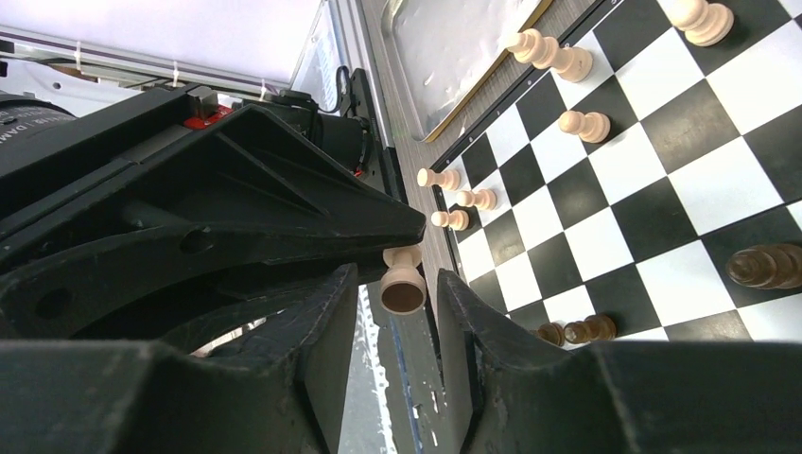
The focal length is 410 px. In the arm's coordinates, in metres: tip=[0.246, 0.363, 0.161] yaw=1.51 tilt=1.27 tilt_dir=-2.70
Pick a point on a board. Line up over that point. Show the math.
Board: pixel (614, 231)
Spot straight below the gripper: (394, 274)
Offset right in the image ≈ 0.009 m
Offset up in the image ≈ 0.024 m
Image right, in the arm's axes = (cos(yaw), sin(yaw)) = (cos(1.51), sin(1.51)) = (0.061, 0.998)
Image up, in the arm's axes = (-sin(yaw), cos(yaw)) = (-0.998, 0.061)
Move = offset right × image right + offset up × image up = 0.009 × (0.061, 0.998) + 0.024 × (-0.998, 0.061) = (-0.023, 0.010) m
New position = tip + move = (0.246, 0.363) + (-0.023, 0.010) = (0.223, 0.373) m
Distance to move = √((-0.023)² + 0.010²) = 0.025 m
Lined up to begin with (within 0.02 m)? 0.025 ≥ 0.02, so no
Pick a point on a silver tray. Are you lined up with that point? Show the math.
Silver tray: pixel (444, 35)
Spot straight below the gripper: (394, 274)
Offset right in the image ≈ -0.146 m (measured parallel to the ground, though from here the point appears right of the landing spot)
Offset up in the image ≈ 0.216 m
Image right, in the arm's axes = (cos(yaw), sin(yaw)) = (cos(1.51), sin(1.51)) = (0.061, 0.998)
Image up, in the arm's axes = (-sin(yaw), cos(yaw)) = (-0.998, 0.061)
Move = offset right × image right + offset up × image up = -0.146 × (0.061, 0.998) + 0.216 × (-0.998, 0.061) = (-0.224, -0.133) m
New position = tip + move = (0.246, 0.363) + (-0.224, -0.133) = (0.022, 0.230) m
Distance to move = √((-0.224)² + (-0.133)²) = 0.261 m
Lined up (within 0.02 m)? 0.261 ≥ 0.02, so no
